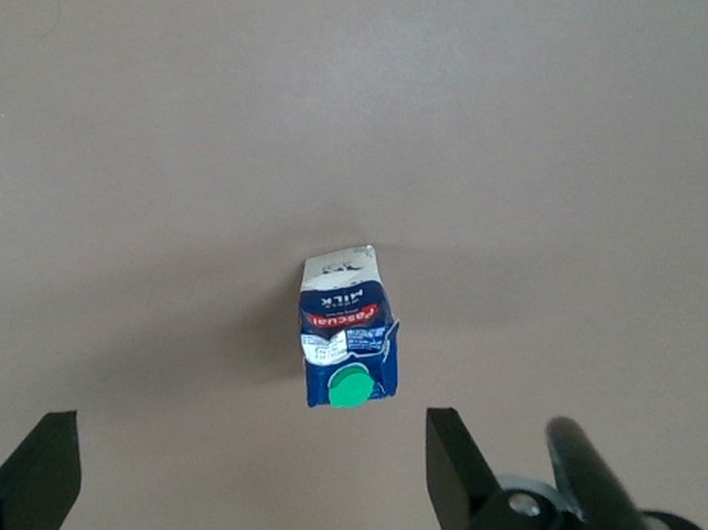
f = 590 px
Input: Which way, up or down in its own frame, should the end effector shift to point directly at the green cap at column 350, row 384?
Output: down
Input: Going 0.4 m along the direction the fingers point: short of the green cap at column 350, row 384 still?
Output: no
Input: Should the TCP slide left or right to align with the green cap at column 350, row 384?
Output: right
